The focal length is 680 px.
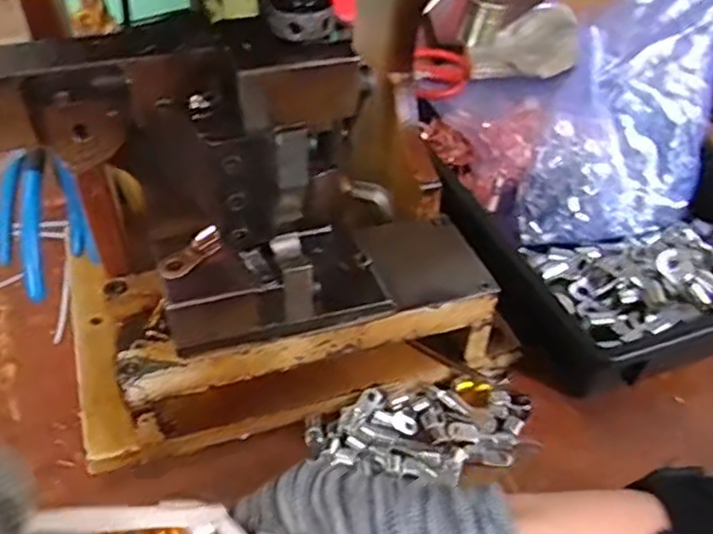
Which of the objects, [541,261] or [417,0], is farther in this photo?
[541,261]

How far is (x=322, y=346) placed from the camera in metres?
0.417

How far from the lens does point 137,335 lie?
16.72 inches

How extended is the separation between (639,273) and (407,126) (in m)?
0.223

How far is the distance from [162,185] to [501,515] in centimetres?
23.7

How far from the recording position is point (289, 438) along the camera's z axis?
0.442 metres

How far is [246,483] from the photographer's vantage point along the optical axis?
0.419m

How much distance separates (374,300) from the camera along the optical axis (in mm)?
421

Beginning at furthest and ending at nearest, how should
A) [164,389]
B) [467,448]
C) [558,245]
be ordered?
1. [558,245]
2. [467,448]
3. [164,389]

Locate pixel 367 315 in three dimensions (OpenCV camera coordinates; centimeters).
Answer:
(0.6, 3.2, 42.1)

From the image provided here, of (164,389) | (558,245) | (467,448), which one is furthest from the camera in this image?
(558,245)

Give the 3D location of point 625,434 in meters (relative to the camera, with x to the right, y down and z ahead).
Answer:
(0.178, 0.113, 0.450)

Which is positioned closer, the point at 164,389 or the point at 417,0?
the point at 164,389

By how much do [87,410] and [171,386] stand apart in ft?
0.285

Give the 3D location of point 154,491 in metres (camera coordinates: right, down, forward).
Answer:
(-0.126, 0.140, 0.411)

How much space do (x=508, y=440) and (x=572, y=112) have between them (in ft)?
0.960

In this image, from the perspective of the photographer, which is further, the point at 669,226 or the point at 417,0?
the point at 669,226

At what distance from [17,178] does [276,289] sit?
0.595ft

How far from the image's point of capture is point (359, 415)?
0.450 metres

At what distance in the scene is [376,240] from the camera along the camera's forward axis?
0.471 meters

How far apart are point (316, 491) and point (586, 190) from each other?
389 mm

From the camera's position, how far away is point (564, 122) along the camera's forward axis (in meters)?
0.616

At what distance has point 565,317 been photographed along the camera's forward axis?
0.461m
